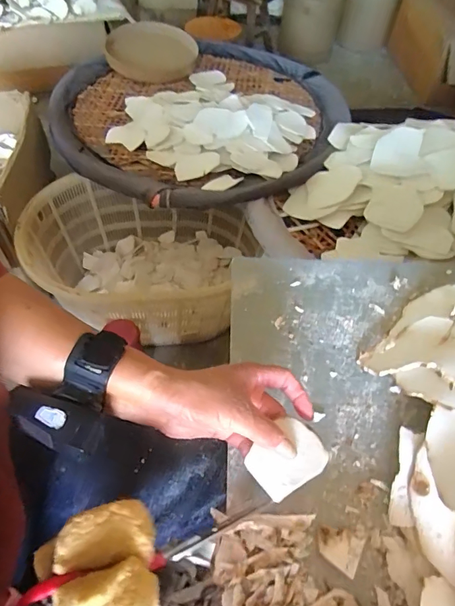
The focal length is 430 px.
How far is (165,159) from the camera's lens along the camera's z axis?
3.728 ft

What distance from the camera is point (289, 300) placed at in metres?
0.519

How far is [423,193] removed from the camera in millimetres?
933

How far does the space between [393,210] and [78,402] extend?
0.843m

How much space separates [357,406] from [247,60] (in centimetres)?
157.2

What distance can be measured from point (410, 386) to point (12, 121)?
1299 mm

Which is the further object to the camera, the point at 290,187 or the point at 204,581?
the point at 290,187

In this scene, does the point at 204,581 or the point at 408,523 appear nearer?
the point at 408,523

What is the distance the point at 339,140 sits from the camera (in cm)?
113.5

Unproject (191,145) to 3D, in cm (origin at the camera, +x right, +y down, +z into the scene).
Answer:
(-9.4, -41.3, 111.7)

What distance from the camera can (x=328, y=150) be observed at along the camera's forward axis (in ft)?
3.736

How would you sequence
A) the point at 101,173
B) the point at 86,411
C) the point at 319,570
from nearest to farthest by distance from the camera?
the point at 86,411 → the point at 319,570 → the point at 101,173

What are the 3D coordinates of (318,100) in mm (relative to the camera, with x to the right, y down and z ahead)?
(306, -678, 1428)

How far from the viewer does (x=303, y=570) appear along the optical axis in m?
0.340

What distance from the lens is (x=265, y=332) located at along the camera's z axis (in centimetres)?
49.0

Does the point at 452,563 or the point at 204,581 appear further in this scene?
the point at 204,581

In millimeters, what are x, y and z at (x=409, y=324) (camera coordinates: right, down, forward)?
(206, 24, 481)

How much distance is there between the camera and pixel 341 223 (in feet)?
3.282

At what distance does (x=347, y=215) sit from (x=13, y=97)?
3.265ft

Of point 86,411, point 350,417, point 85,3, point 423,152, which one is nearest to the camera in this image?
point 86,411

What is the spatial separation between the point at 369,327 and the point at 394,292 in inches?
2.59

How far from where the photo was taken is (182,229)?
1.269 meters

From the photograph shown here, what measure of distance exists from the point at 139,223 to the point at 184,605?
3.275 feet
